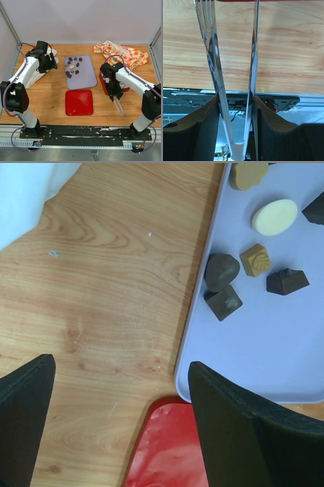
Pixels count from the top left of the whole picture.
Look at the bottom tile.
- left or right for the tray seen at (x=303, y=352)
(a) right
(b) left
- (a) right
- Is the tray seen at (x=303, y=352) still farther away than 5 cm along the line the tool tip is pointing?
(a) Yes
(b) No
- (a) Yes
